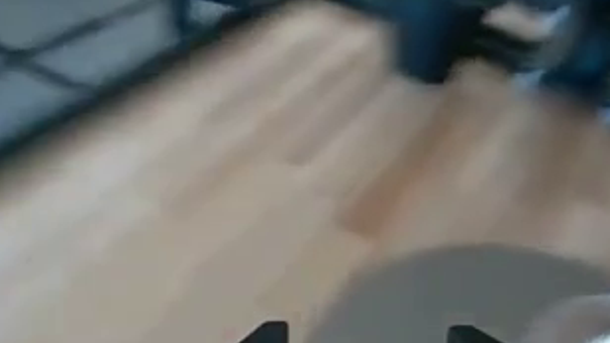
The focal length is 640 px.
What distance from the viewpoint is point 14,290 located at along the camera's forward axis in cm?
44.0

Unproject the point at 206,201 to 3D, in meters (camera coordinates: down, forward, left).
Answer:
(0.026, 0.538, 0.081)

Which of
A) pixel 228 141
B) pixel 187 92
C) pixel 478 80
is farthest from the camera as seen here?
pixel 478 80

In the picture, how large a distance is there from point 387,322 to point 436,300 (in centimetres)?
4.7

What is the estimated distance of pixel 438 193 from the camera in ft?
1.931

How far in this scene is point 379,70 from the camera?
0.763 m

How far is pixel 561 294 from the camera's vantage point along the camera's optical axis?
0.500 m

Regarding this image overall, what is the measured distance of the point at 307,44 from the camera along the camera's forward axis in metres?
0.787

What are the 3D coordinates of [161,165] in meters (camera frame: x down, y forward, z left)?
(-0.004, 0.570, 0.125)

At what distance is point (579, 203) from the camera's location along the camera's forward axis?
1.987 ft

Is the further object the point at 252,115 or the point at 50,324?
the point at 252,115

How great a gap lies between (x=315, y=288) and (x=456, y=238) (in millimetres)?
140

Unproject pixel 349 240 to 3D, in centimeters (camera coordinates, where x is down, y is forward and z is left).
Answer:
(5.7, 52.1, -3.7)

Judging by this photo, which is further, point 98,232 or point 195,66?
point 195,66

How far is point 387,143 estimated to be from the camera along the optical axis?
64.2cm

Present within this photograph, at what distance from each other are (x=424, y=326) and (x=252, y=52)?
1.356 ft

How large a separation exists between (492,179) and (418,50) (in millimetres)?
186

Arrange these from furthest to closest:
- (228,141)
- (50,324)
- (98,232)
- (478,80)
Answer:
(478,80), (228,141), (98,232), (50,324)

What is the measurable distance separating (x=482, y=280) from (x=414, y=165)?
15.3 cm

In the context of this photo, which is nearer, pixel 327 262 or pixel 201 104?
pixel 327 262

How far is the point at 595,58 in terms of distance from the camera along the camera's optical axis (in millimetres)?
732

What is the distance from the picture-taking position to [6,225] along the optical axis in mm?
488

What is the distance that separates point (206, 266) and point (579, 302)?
293 mm
